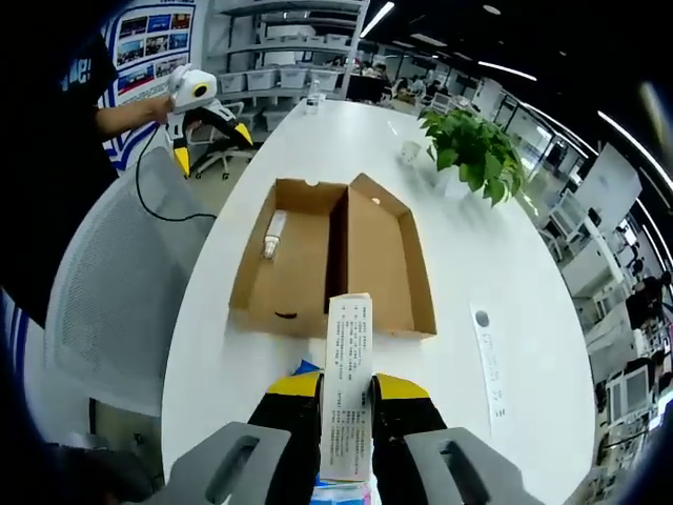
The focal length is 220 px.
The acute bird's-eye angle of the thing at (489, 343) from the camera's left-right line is 90°.
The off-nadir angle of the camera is 40°.
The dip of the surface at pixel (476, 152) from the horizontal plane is 79°.
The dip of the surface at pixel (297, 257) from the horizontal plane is 1°.
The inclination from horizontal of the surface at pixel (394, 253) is 31°.
